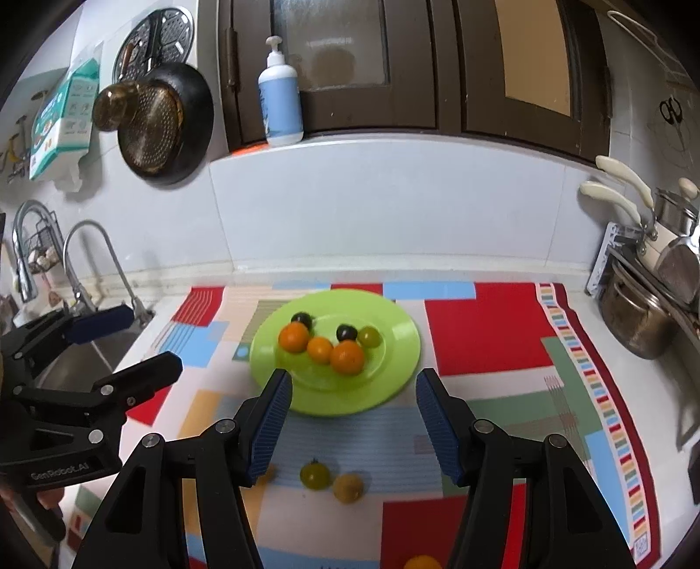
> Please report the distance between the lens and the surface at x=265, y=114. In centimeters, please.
31.2 centimeters
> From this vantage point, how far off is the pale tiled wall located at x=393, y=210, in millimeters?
389 millimeters
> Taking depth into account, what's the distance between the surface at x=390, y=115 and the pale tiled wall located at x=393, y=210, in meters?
0.162 meters
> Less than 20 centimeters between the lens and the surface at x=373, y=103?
no
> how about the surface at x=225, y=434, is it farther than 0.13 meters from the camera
no
